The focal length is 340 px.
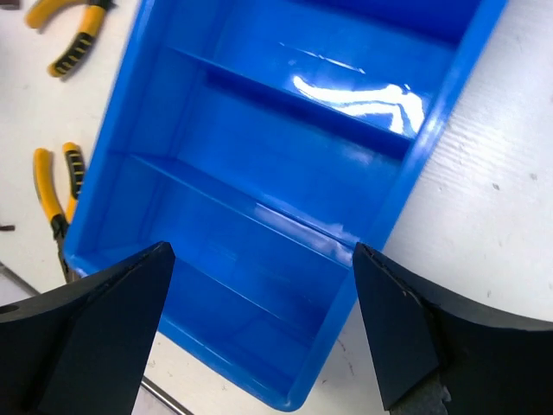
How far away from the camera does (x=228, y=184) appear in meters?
0.287

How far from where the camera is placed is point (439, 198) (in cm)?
23.7

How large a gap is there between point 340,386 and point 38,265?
34.7 cm

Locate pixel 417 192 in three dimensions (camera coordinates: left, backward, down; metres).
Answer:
(-0.101, -0.242, -0.015)

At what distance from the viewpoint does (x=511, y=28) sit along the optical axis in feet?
0.712

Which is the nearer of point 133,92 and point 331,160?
point 133,92

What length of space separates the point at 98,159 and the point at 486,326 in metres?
0.240

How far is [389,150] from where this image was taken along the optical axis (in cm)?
23.8

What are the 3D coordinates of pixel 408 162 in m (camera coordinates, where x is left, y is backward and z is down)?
(-0.064, -0.165, -0.025)

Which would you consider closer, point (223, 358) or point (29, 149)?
point (223, 358)

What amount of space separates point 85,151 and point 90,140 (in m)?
0.013

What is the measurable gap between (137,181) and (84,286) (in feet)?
0.603

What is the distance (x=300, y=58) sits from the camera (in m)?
0.260

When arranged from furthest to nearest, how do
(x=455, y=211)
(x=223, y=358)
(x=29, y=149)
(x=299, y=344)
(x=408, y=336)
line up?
(x=29, y=149) → (x=299, y=344) → (x=455, y=211) → (x=223, y=358) → (x=408, y=336)

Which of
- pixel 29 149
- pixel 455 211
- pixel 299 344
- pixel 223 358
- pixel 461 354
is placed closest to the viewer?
pixel 461 354

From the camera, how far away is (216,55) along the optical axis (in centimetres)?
28.0

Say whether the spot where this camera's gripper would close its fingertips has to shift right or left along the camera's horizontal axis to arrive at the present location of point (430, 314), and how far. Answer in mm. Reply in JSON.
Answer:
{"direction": "right", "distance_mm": 42}

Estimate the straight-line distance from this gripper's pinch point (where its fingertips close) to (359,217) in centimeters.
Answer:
12.4

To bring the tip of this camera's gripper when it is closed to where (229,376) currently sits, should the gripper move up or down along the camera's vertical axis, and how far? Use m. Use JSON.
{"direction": "down", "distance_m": 0.084}

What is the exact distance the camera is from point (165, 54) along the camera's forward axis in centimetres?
23.2

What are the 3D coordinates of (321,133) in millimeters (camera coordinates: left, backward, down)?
(-34, -257, -60)

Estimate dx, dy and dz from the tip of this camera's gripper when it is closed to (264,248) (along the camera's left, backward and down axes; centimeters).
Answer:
(0.3, -13.0, 1.3)

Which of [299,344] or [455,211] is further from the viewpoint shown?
[299,344]

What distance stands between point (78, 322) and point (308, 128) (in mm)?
215

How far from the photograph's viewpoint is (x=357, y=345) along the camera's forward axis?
0.263 meters

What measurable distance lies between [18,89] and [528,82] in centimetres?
47.7

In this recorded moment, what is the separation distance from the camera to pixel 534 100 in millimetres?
215
